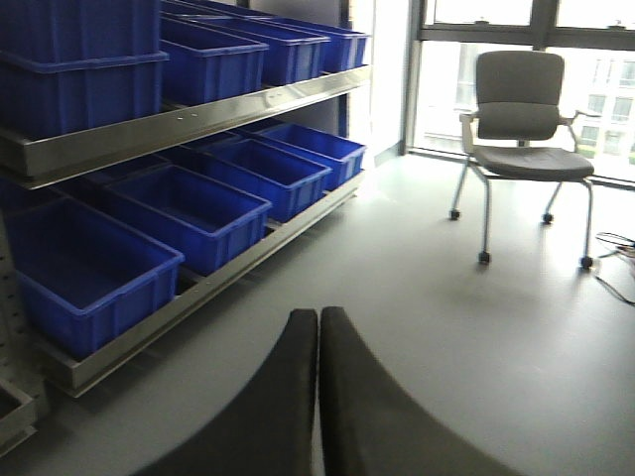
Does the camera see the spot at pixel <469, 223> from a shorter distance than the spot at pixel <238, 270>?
nope
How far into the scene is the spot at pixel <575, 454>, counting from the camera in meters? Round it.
1.3 meters
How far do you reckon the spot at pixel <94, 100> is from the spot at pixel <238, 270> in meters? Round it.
0.8 meters
